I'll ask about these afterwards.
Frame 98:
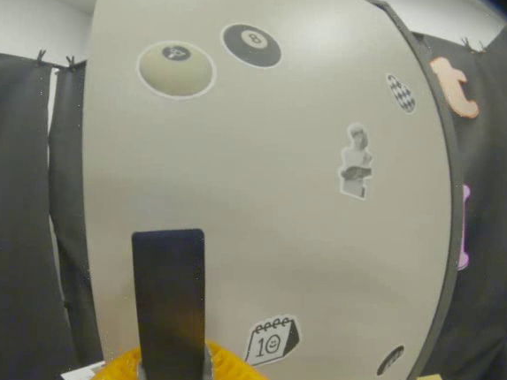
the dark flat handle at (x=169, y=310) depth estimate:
11 cm
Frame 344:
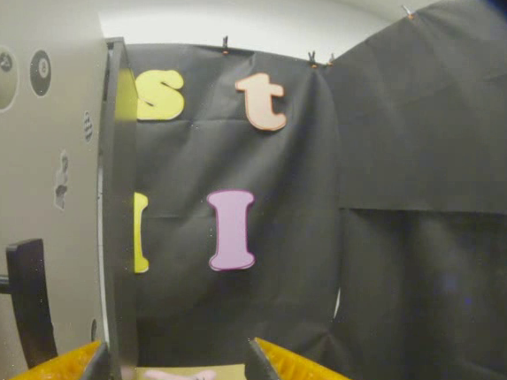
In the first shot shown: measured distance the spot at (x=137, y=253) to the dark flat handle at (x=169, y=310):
3 cm
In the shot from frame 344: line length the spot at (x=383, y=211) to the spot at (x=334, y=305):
46 cm
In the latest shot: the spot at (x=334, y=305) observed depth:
104 cm
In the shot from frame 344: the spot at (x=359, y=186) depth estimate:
101 cm
